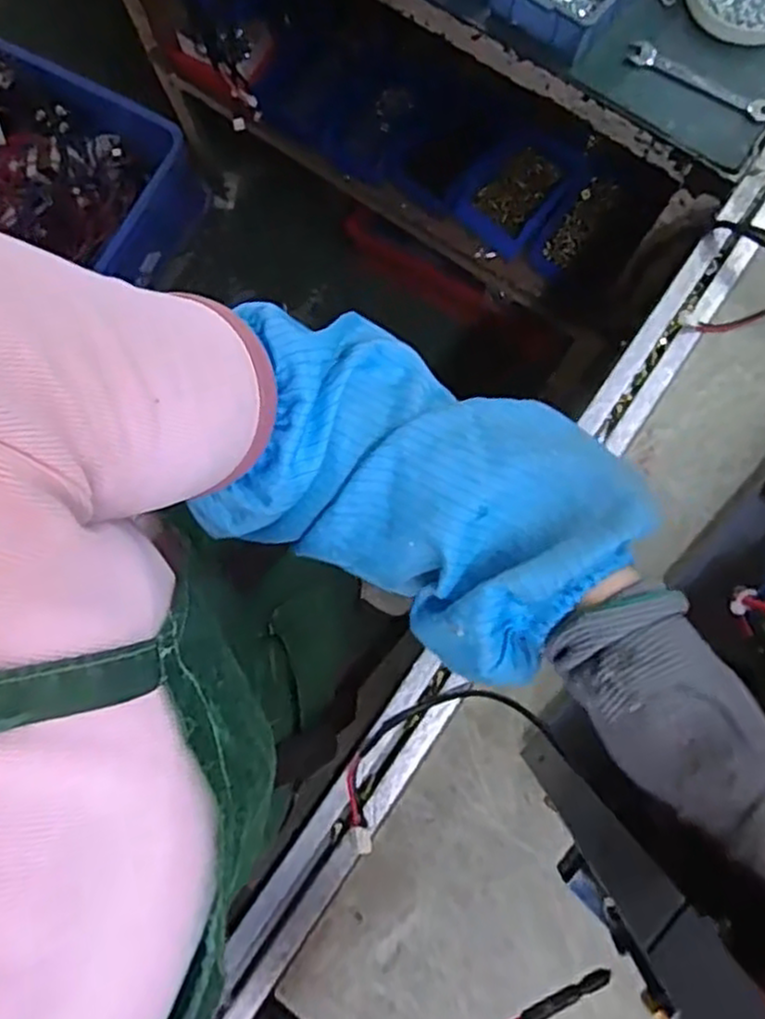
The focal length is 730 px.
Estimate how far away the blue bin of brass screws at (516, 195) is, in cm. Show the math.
Edge pixels: (558, 141), (482, 245)
Real size ≈ 17.1 cm
Apparent size = √((558 - 482)² + (245 - 141)²) = 129 px
Distance from the camera = focal length × real size / apparent size = 730 × 17.1 / 129 = 96.8 cm
